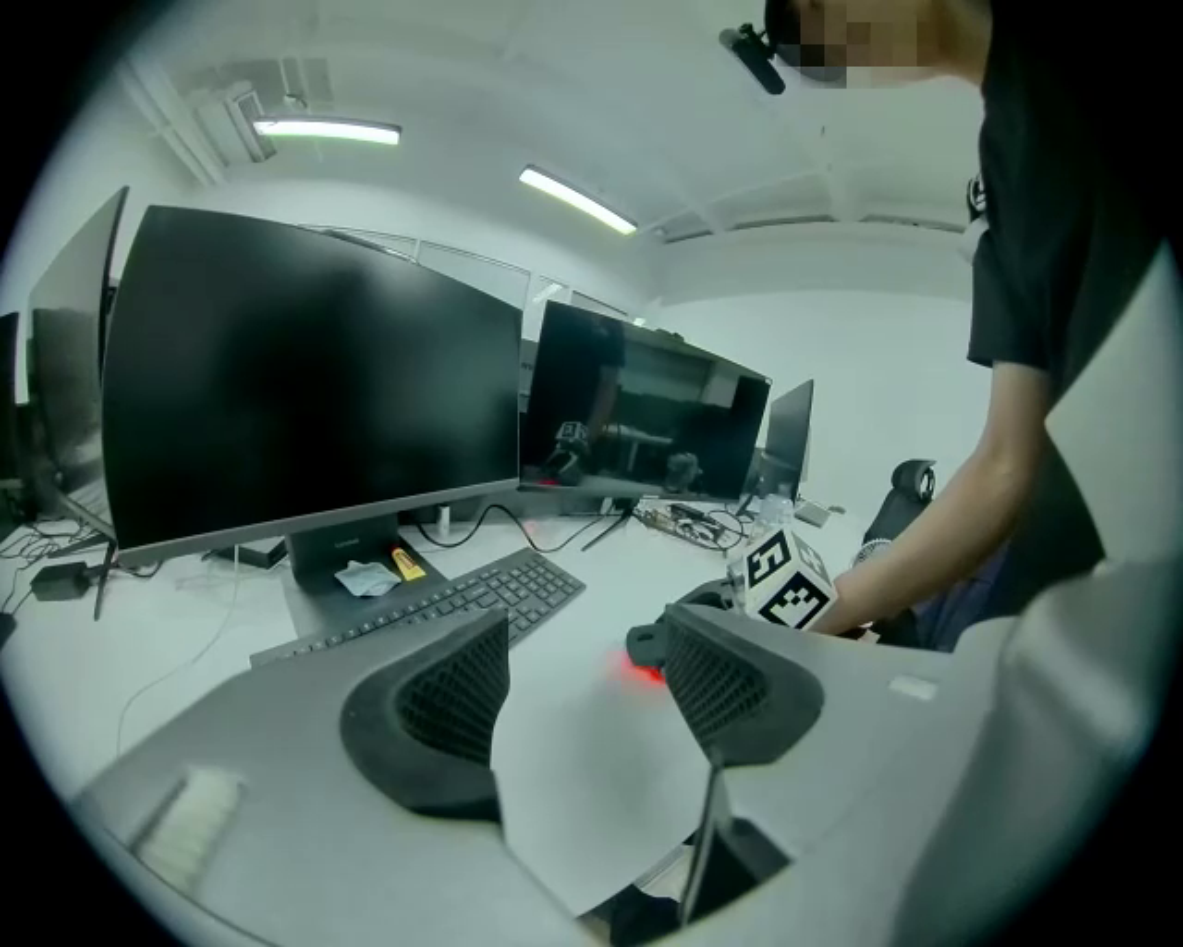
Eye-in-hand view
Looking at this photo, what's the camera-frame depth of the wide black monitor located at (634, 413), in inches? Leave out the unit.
22.6
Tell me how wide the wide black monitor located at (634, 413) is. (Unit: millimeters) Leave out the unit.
367
